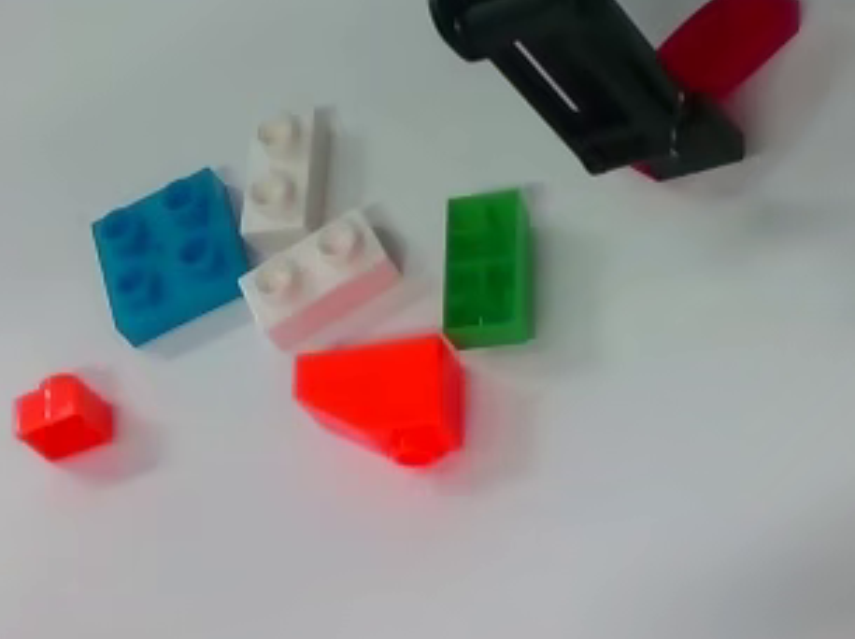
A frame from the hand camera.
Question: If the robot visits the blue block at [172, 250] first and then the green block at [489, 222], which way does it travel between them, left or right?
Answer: right

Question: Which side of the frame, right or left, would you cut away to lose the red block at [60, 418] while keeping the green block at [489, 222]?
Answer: left

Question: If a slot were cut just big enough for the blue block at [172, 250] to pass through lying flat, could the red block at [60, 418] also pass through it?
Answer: yes

